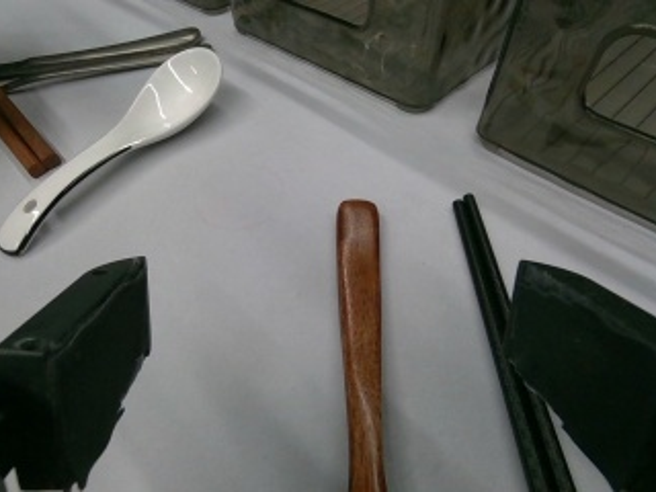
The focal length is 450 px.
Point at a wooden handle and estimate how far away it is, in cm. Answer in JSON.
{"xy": [357, 214], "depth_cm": 16.7}
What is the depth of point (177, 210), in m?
0.19
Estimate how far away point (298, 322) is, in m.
0.15
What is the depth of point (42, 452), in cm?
6.0
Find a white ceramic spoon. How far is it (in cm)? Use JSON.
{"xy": [179, 91], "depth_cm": 21.8}
